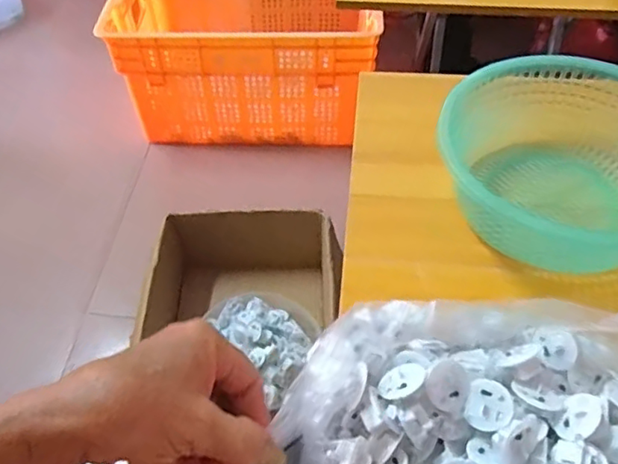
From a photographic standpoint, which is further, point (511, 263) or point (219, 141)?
point (219, 141)

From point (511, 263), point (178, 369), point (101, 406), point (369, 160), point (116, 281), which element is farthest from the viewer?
point (116, 281)

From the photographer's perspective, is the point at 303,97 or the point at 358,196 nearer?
the point at 358,196

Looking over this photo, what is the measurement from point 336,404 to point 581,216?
352 mm

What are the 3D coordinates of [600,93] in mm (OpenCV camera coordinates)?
(295, -142, 619)

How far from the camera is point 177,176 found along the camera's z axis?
4.554ft

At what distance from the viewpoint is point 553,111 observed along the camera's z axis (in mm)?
640

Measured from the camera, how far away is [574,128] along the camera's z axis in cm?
64.1

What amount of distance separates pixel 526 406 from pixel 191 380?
9.37 inches

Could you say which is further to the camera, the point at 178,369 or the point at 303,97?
the point at 303,97

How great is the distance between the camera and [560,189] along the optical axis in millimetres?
621

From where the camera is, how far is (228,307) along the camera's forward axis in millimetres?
1066

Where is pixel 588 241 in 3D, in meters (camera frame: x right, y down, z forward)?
(0.234, 0.008, 0.511)

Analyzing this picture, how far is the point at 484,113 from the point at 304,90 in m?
0.688

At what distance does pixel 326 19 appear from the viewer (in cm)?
154.1

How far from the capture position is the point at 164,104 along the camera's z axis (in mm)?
1336

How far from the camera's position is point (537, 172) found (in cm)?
63.9

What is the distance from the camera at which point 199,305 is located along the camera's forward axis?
115.4 centimetres

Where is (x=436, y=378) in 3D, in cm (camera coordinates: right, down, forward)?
(8.2, 9.5, 39.0)

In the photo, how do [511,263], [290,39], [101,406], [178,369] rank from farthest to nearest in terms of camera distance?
[290,39]
[511,263]
[178,369]
[101,406]

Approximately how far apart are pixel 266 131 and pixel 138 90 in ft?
1.002

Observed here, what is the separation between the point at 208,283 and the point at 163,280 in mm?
95

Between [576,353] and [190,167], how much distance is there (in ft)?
3.620
